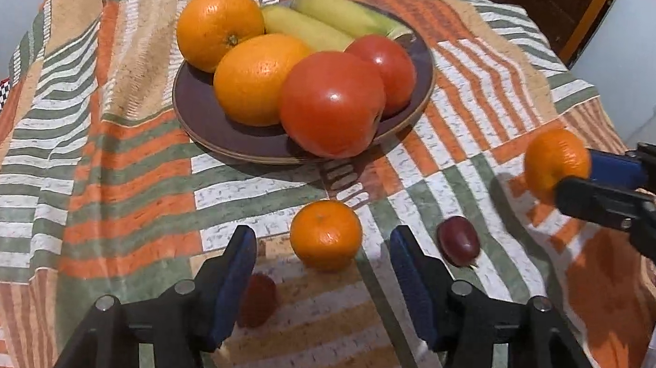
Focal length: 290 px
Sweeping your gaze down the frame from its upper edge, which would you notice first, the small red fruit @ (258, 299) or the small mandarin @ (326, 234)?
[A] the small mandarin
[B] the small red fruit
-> [A]
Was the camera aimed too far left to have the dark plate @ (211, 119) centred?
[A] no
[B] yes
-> [A]
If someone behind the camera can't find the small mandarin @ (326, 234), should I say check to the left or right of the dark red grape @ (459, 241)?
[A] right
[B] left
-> [B]
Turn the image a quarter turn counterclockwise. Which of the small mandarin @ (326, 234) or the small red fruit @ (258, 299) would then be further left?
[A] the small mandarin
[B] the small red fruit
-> [A]
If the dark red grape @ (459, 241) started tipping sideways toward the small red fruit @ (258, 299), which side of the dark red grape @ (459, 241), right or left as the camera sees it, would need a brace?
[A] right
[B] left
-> [B]
